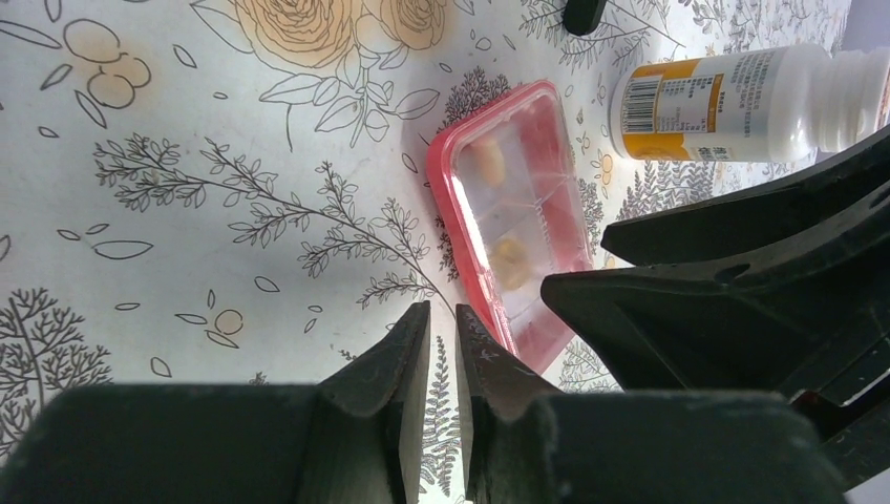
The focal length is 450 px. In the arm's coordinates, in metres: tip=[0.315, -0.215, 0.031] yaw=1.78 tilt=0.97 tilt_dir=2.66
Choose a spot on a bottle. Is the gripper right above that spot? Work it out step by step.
Bottle: at (774, 104)
Where the gripper would land: (400, 300)
Gap right in the picture ≈ 0.134 m
Gap up in the picture ≈ 0.074 m
Picture right, in the arm's axes = (cos(yaw), sin(yaw)) = (cos(1.78), sin(1.78)) = (-0.208, 0.978)
Picture up, in the arm's axes = (-sin(yaw), cos(yaw)) = (-0.978, -0.208)
Move = gap right × picture right + gap up × picture up = 0.134 × (-0.208, 0.978) + 0.074 × (-0.978, -0.208) = (-0.100, 0.116) m
New position = tip + move = (0.315, -0.215) + (-0.100, 0.116) = (0.215, -0.099) m
Distance to move = √((-0.100)² + 0.116²) = 0.153 m
Lined up (within 0.02 m)? 0.153 ≥ 0.02, so no
